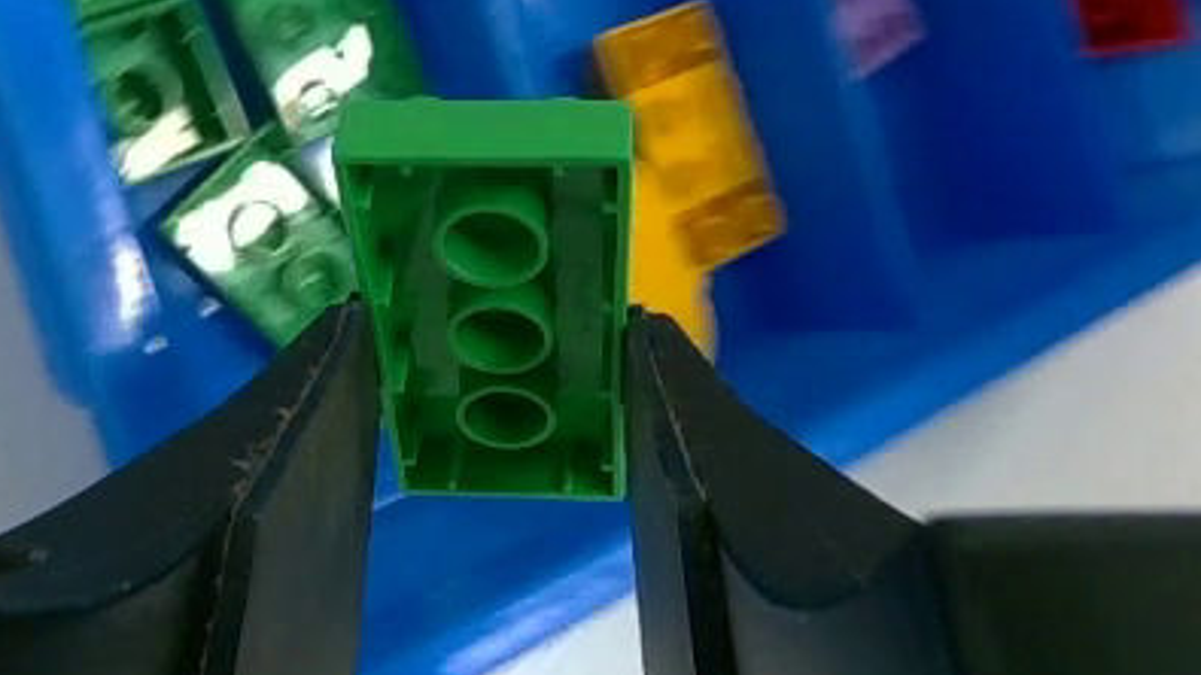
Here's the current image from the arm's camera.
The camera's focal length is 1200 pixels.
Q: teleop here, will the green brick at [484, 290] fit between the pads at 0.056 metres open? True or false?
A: true
